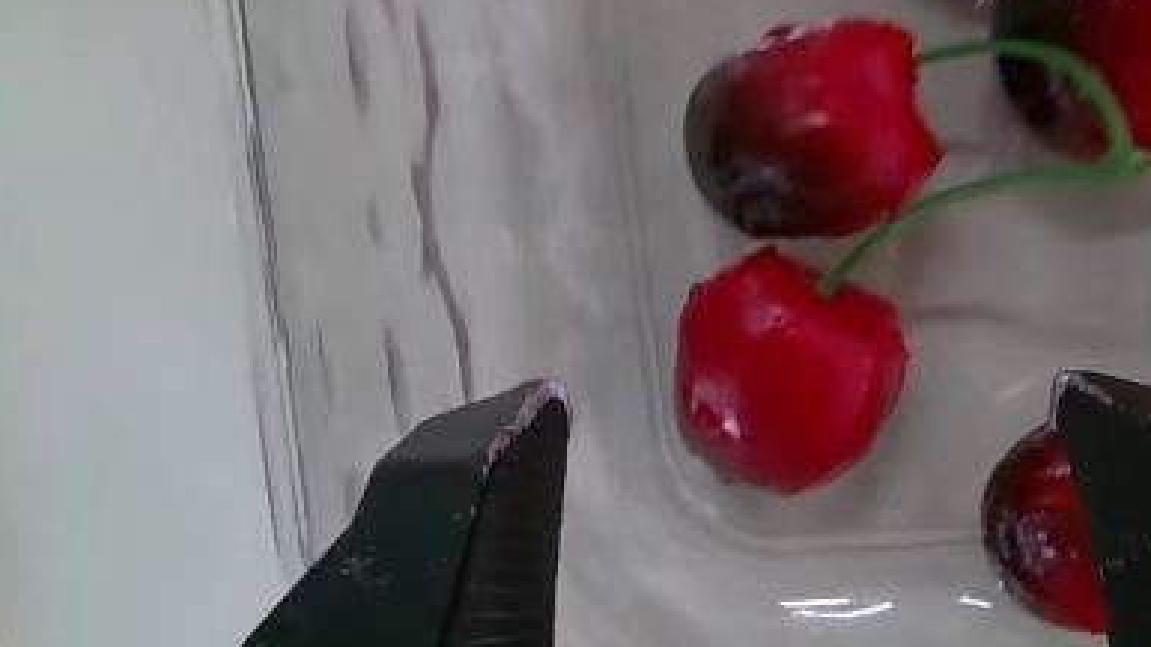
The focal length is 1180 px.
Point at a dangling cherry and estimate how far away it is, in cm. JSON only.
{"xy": [791, 371], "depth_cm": 14.4}
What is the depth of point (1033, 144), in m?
0.15
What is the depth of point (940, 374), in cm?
16.1
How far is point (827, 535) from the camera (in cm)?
16.1
